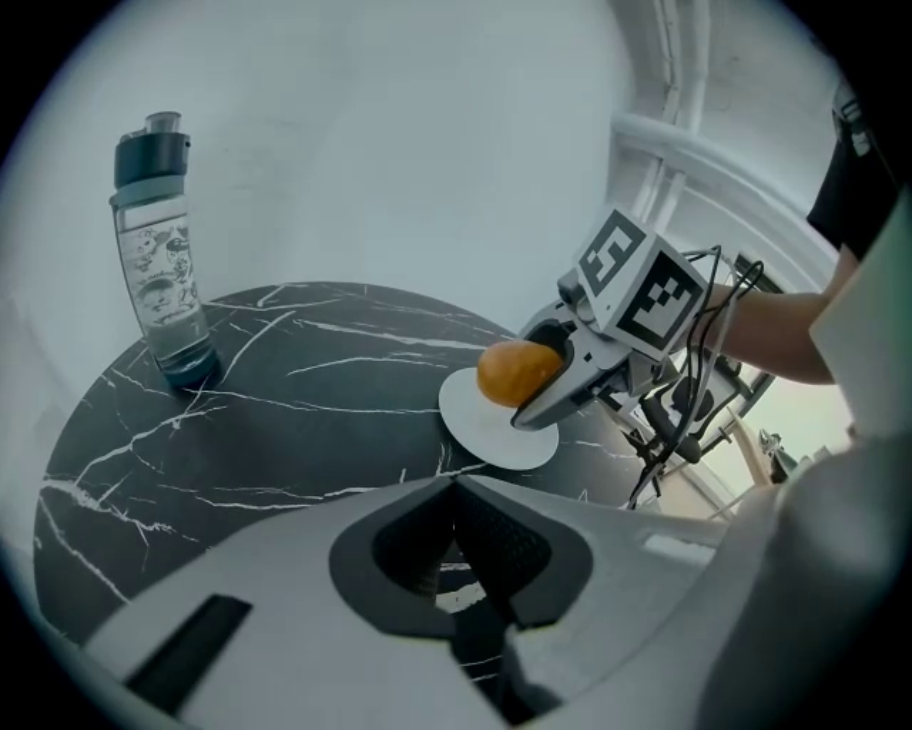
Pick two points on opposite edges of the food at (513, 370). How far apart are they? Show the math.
Physical size ≈ 7.0 cm
Endpoints: (486, 396), (541, 344)
Size in the image = √((541 - 486)² + (396 - 344)²) = 76 px
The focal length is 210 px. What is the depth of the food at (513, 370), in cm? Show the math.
Distance = focal length · physical size / size in the image = 210 · 7.0 / 76 = 19.3 cm
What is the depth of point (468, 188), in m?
0.622
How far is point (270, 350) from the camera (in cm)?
22.9
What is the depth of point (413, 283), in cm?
74.3
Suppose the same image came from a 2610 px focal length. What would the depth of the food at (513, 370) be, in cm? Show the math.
Distance = focal length · physical size / size in the image = 2610 · 7.0 / 76 = 240.4 cm
